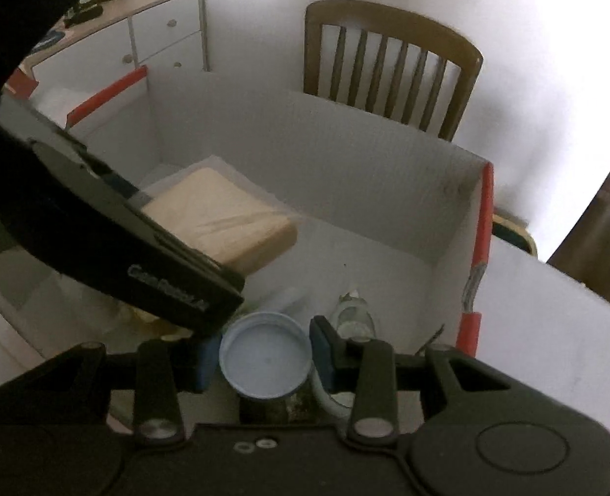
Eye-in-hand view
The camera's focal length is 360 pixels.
<question>What's the camera depth reading for the white table located at (544,344), in centimeters?</question>
<answer>25.1</answer>
<question>the pale blue lid located at (266,358) vs the bread located at (221,213), which is further away</question>
<answer>bread</answer>
<question>How far away from the viewer does the box located at (372,157) sit, in centimeters?</question>
<answer>24.3</answer>
<question>In terms of depth, which comes first from the camera: point (505,344) or point (275,433)?</question>
<answer>point (275,433)</answer>
<question>Which is closer: point (477,84), point (392,309)?</question>
<answer>point (392,309)</answer>
<question>What's the camera depth reading for point (307,342), in centimeters?</question>
<answer>14.0</answer>
<question>Roughly how far is point (275,433) from the box located at (372,157) in the actual scene, in centimeters?</question>
<answer>21.4</answer>
